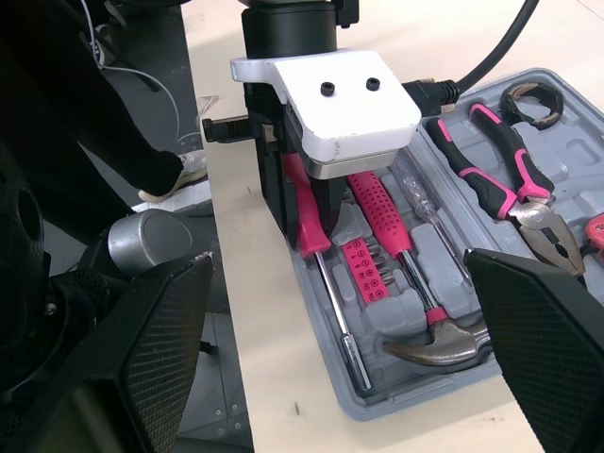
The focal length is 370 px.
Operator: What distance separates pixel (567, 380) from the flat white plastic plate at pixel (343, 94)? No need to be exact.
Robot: Straight-line distance, pixel (567, 380) to the flat white plastic plate at pixel (343, 94): 11 centimeters.
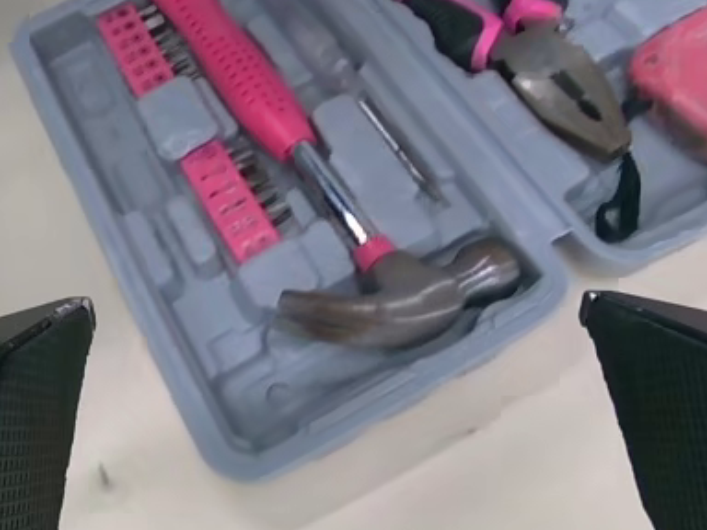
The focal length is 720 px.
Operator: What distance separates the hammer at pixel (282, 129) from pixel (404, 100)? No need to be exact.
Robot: Straight-line distance, the hammer at pixel (282, 129) to pixel (404, 100): 4 centimeters.
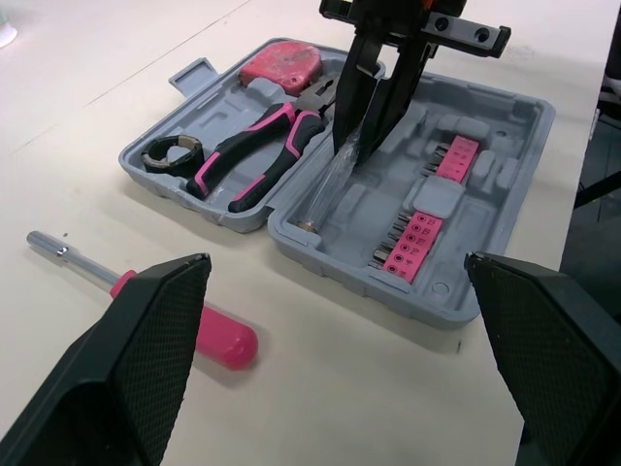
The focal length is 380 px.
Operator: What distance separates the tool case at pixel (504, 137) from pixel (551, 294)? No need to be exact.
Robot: Straight-line distance, the tool case at pixel (504, 137) to pixel (551, 294): 24 centimeters.
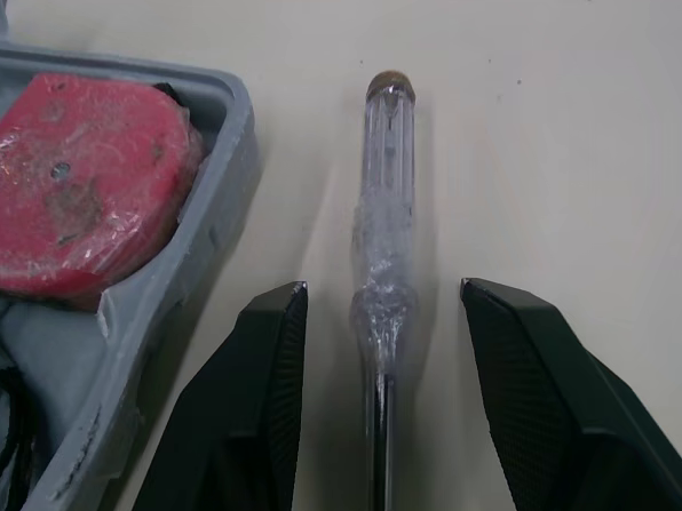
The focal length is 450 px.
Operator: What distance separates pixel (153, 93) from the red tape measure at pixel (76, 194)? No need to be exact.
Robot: Straight-line distance, pixel (153, 93) to the red tape measure at pixel (76, 194): 3 centimeters.
